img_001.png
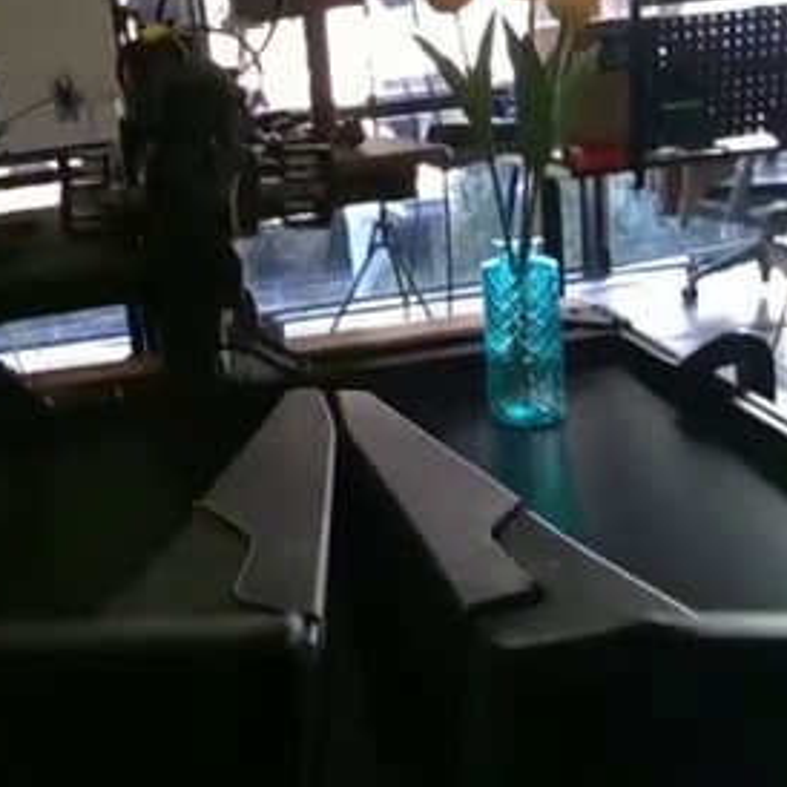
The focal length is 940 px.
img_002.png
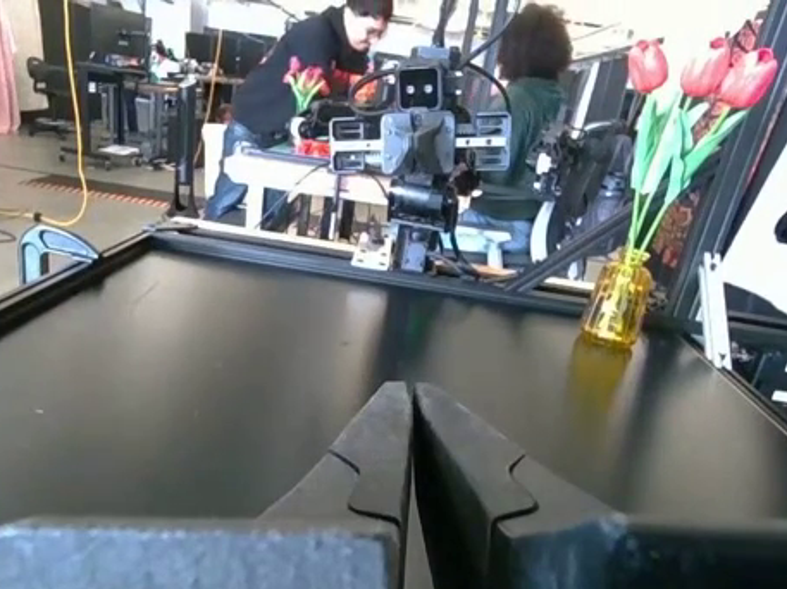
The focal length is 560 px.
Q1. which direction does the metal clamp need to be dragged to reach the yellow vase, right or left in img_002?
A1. right

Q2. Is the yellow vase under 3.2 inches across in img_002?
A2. yes

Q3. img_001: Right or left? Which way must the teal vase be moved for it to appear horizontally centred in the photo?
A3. left

